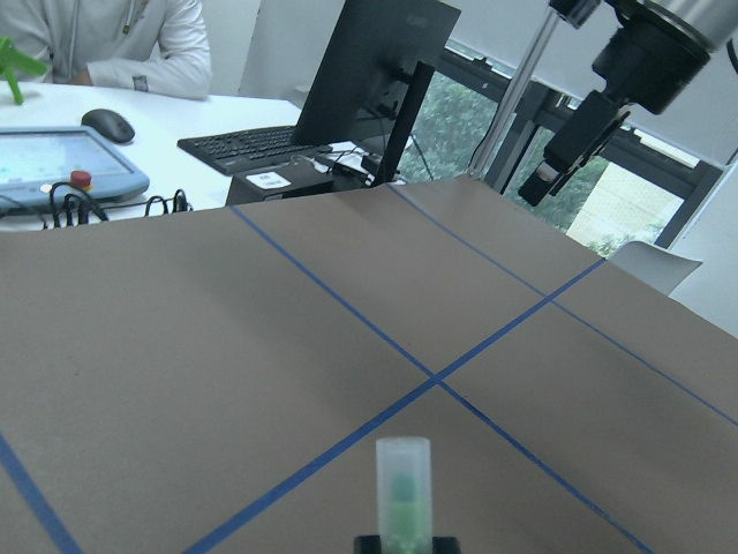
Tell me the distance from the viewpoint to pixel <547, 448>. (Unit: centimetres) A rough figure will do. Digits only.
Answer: 60
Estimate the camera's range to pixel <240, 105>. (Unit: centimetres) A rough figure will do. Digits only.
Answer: 167
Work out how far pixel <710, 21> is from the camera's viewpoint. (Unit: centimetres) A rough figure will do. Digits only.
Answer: 40
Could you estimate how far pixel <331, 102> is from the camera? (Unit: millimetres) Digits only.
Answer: 991
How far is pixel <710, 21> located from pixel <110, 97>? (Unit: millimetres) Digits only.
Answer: 1326
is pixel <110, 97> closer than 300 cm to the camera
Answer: Yep.
